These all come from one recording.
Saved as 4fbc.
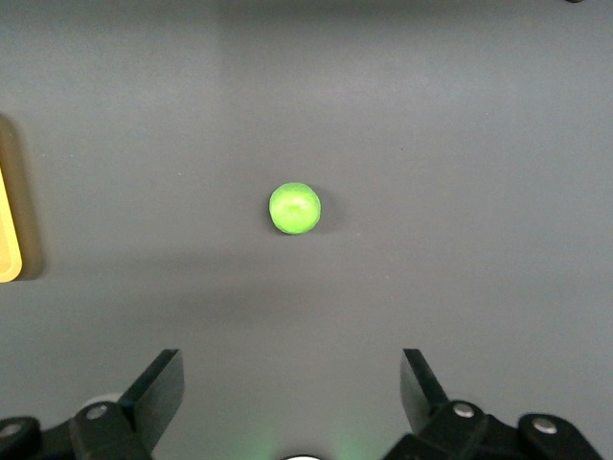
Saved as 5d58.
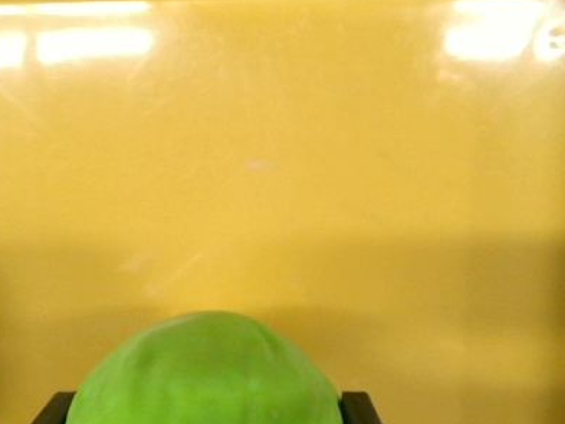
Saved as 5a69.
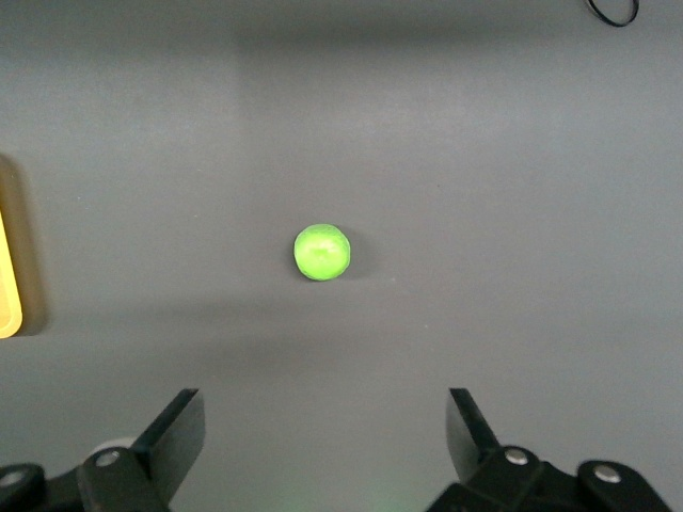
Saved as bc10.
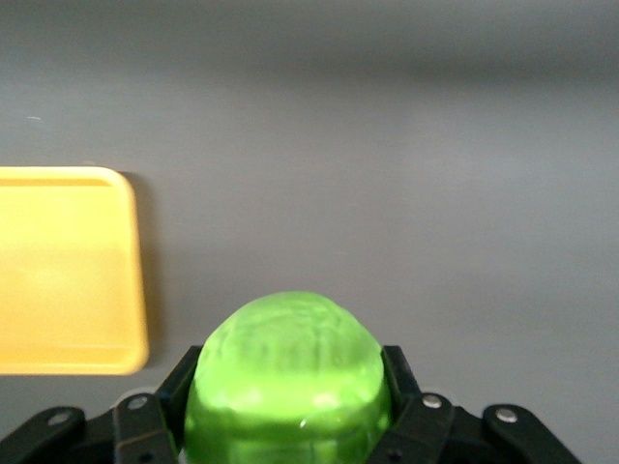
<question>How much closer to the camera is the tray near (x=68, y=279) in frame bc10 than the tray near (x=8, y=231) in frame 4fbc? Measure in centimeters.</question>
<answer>8.8 centimetres</answer>
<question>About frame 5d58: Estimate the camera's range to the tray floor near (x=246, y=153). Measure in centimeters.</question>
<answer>around 18.6 centimetres</answer>
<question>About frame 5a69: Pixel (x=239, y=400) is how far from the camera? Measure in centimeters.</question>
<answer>around 63.3 centimetres</answer>
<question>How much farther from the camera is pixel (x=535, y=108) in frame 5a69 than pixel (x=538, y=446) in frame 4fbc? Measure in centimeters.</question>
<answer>46.7 centimetres</answer>
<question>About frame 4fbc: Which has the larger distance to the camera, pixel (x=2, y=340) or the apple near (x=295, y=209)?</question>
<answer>pixel (x=2, y=340)</answer>
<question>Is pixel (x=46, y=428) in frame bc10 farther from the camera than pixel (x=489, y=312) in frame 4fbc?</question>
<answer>no</answer>
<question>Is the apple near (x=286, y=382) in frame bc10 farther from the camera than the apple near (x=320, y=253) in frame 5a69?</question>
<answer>no</answer>
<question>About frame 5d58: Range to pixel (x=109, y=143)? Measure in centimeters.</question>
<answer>around 18.2 centimetres</answer>
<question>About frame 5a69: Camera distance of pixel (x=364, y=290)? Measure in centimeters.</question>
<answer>around 60.2 centimetres</answer>
